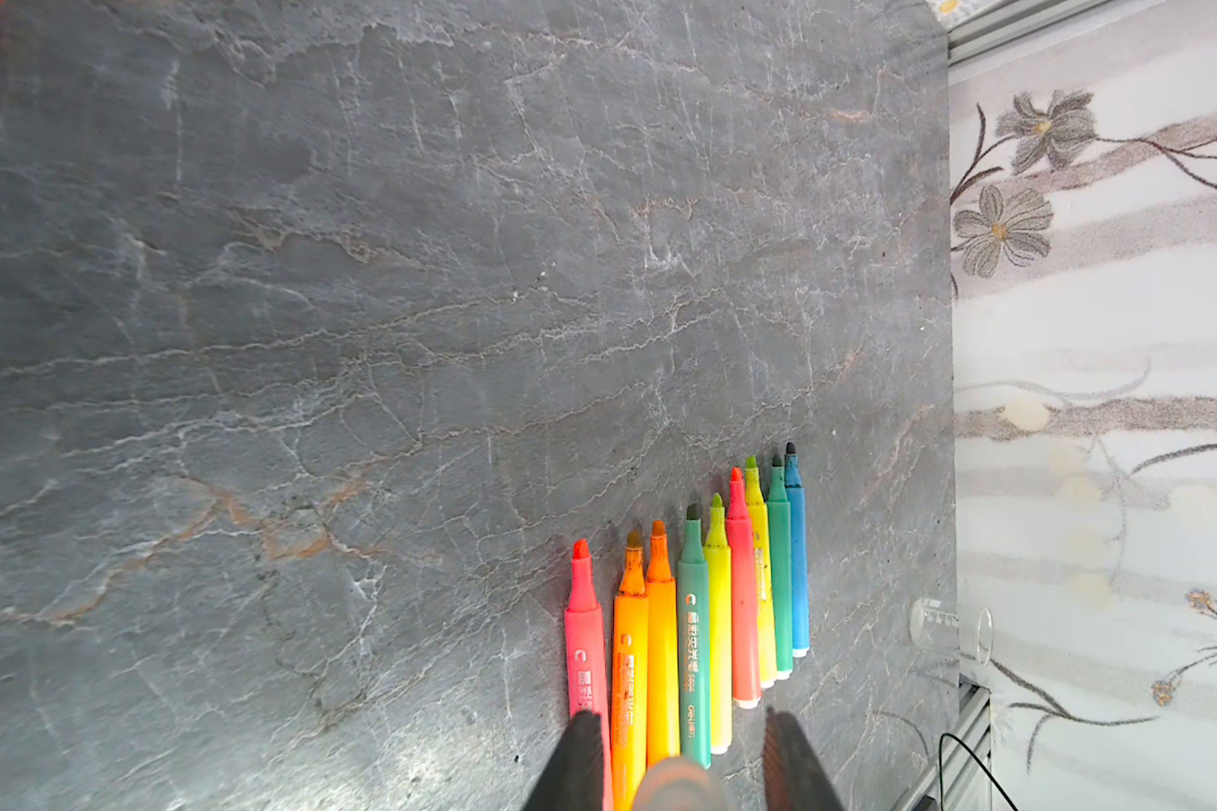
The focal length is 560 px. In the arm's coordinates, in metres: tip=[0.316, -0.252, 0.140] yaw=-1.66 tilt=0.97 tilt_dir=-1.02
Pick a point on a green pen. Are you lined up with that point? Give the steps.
Green pen: pixel (779, 510)
Spot straight below the gripper: (682, 741)
Offset right in the picture ≈ 0.217 m
Offset up in the picture ≈ 0.011 m
Picture right, in the arm's axes = (cos(yaw), sin(yaw)) = (cos(-1.66), sin(-1.66)) = (-0.089, -0.996)
Picture up, in the arm's axes = (-sin(yaw), cos(yaw)) = (0.996, -0.089)
Move = offset right × picture right + offset up × picture up = 0.217 × (-0.089, -0.996) + 0.011 × (0.996, -0.089) = (-0.008, -0.217) m
Target = tip + move = (0.316, -0.252) + (-0.008, -0.217) = (0.308, -0.469) m
Distance to move = √((-0.008)² + (-0.217)²) = 0.217 m
Lined up (within 0.02 m)? 0.217 ≥ 0.02, so no
